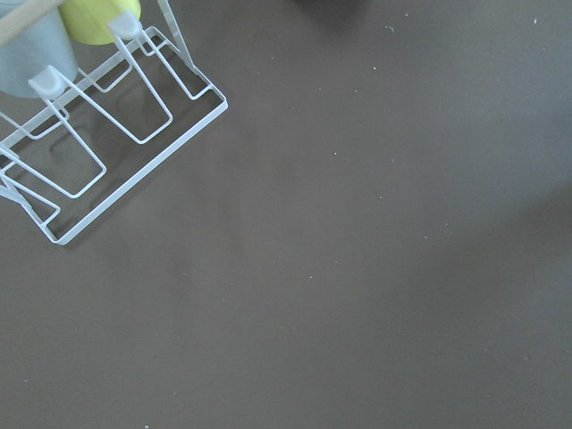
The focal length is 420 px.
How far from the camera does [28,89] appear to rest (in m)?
0.36

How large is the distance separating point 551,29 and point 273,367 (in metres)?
0.48

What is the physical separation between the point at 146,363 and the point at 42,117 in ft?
0.94

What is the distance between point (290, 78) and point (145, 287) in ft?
0.89

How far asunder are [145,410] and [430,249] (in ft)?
1.02

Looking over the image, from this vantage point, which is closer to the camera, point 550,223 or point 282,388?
point 282,388

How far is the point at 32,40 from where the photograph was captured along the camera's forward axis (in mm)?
331

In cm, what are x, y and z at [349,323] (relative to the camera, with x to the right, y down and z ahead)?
(6.0, 10.2, 39.9)

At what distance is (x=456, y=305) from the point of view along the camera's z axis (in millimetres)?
401

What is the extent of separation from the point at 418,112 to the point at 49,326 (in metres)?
0.44

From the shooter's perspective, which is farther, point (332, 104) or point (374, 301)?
point (332, 104)

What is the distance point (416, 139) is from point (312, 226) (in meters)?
0.15

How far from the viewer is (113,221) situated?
0.43m

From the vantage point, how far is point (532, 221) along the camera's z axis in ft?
1.37

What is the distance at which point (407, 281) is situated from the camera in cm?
40.7

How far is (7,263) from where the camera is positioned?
42.1cm

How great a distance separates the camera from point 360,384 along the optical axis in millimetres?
386

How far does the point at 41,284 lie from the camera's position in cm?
41.5

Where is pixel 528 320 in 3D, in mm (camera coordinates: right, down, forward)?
(231, 99, 396)

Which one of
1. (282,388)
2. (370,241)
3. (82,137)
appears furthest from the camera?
(82,137)

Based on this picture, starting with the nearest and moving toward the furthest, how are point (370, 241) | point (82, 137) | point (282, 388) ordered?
point (282, 388) < point (370, 241) < point (82, 137)

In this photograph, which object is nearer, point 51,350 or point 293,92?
point 51,350

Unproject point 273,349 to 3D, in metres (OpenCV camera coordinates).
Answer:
(-0.012, 0.126, 0.395)
